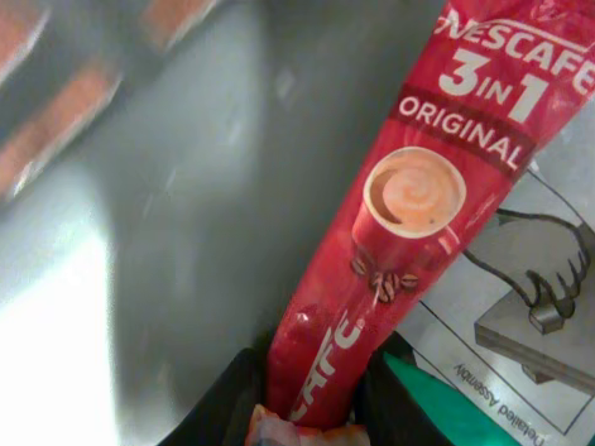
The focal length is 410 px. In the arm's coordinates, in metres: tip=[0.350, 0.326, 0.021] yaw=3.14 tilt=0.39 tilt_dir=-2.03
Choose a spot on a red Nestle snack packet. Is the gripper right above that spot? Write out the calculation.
Red Nestle snack packet: at (508, 84)
Where the gripper would land: (295, 373)
Error right in the picture ≈ 0.029 m
Error up in the picture ≈ 0.060 m
Picture right, in the arm's axes = (cos(yaw), sin(yaw)) = (cos(3.14), sin(3.14)) = (-1.000, 0.002)
Picture up, in the arm's axes = (-sin(yaw), cos(yaw)) = (-0.002, -1.000)
Move = error right × picture right + error up × picture up = 0.029 × (-1.000, 0.002) + 0.060 × (-0.002, -1.000) = (-0.029, -0.060) m
Target = tip + move = (0.350, 0.326) + (-0.029, -0.060) = (0.321, 0.266) m
Distance to move = √((-0.029)² + (-0.060)²) = 0.067 m
Lined up (within 0.02 m)? 0.067 ≥ 0.02, so no
